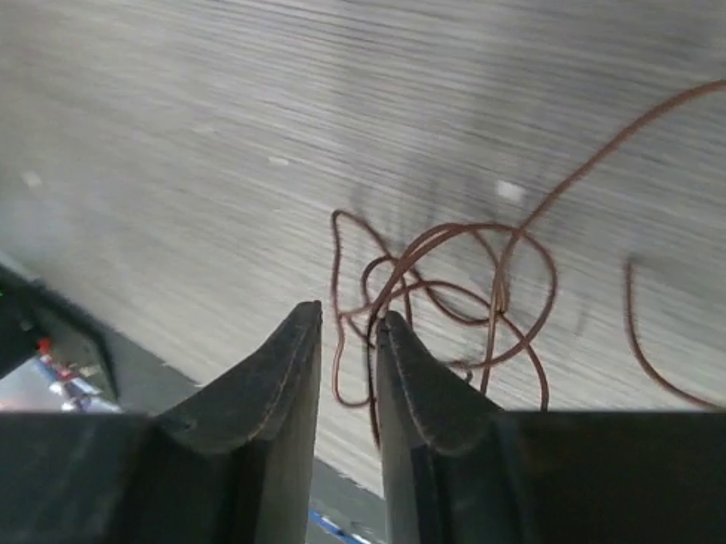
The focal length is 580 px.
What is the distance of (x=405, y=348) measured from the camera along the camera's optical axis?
11.2 centimetres

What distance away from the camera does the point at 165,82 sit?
203 mm

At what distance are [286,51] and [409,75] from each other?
4.1cm

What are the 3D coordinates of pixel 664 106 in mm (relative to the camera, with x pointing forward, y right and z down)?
(117, 61, -34)

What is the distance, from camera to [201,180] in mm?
224

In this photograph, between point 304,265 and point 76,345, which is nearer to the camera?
point 304,265

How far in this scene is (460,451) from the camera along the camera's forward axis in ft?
0.14

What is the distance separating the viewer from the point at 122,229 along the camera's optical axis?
0.29m

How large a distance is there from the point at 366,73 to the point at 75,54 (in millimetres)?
140

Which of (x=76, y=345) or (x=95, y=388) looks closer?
(x=76, y=345)

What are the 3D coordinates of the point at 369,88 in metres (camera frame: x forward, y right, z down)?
(0.156, 0.002, -0.050)

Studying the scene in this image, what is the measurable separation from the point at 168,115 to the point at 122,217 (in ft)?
0.28

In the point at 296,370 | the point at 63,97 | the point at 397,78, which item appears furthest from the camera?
the point at 63,97

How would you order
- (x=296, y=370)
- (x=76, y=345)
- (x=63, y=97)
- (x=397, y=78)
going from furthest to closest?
(x=76, y=345) → (x=63, y=97) → (x=397, y=78) → (x=296, y=370)

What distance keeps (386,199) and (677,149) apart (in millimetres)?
80

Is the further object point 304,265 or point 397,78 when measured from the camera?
point 304,265

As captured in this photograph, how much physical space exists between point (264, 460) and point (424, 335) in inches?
5.55

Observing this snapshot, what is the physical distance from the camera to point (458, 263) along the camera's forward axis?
0.17 m

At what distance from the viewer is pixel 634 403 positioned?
0.17 meters

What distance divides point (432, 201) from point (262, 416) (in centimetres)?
10.1

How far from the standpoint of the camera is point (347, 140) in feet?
0.56

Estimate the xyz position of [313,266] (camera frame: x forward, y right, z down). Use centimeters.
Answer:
(21.5, -1.8, -0.2)

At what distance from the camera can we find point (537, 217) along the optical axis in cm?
14.9
